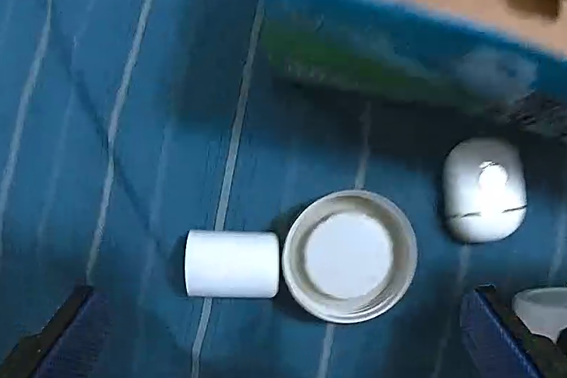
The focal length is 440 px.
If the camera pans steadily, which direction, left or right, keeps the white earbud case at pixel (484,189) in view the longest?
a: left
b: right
b: right
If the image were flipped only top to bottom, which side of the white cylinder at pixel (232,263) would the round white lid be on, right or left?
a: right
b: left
a: right
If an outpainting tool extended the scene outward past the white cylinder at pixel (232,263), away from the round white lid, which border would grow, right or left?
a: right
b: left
b: left
